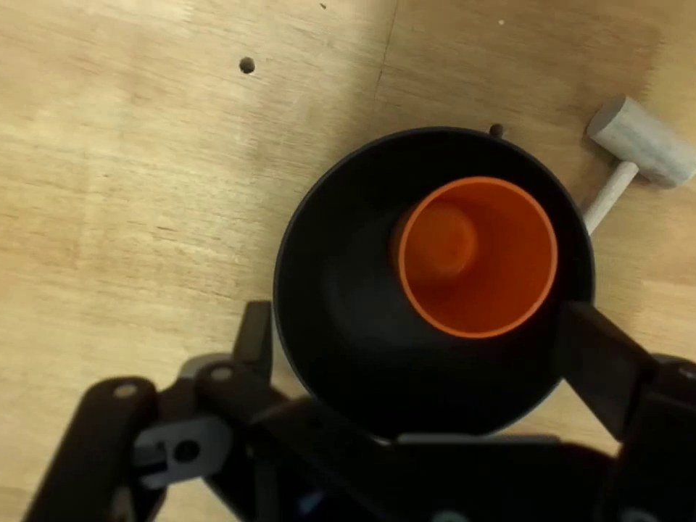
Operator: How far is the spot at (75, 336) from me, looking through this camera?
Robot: I'd say 33.2 cm.
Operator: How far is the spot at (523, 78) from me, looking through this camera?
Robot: I'd say 33.8 cm.
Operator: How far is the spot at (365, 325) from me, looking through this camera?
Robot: I'd say 34.3 cm.
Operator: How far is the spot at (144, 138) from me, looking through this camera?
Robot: I'd say 32.0 cm.
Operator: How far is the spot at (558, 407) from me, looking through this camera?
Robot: I'd say 37.1 cm.
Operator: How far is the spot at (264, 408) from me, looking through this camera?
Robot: I'd say 9.7 cm.
